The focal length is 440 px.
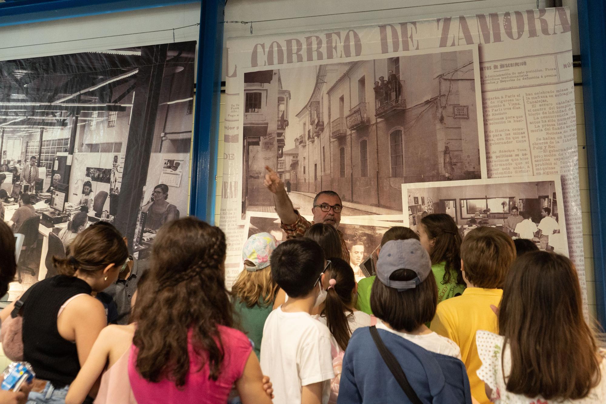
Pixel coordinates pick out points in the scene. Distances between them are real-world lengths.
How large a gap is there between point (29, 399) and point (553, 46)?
13.0 feet

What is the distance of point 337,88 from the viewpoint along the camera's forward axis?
12.7ft

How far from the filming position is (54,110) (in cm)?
446

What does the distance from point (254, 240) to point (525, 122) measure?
248 centimetres

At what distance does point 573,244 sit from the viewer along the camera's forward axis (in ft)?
10.8

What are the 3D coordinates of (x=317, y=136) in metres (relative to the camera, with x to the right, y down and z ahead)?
(0.13, -0.59, 3.91)

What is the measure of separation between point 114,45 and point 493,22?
368 centimetres

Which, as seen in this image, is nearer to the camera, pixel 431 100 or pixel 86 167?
pixel 431 100

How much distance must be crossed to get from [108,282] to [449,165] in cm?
271

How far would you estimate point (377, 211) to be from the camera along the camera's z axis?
12.1 feet

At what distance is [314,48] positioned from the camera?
3.91 meters

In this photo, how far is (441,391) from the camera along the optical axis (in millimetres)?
1226

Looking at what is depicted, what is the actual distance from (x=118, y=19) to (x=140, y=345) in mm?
4463

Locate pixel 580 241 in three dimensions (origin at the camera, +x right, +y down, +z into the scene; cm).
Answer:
(207, 29, 327)

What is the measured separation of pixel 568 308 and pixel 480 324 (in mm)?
429

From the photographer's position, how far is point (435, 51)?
143 inches

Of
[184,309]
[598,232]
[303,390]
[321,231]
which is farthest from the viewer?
[598,232]

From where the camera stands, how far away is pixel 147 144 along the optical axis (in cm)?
412

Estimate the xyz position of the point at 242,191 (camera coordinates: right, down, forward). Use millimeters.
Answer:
(-543, -90, 3943)

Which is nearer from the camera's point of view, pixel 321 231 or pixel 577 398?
pixel 577 398

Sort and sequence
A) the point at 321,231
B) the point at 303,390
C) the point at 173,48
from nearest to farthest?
1. the point at 303,390
2. the point at 321,231
3. the point at 173,48

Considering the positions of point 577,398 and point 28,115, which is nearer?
point 577,398

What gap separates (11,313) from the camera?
5.31 ft
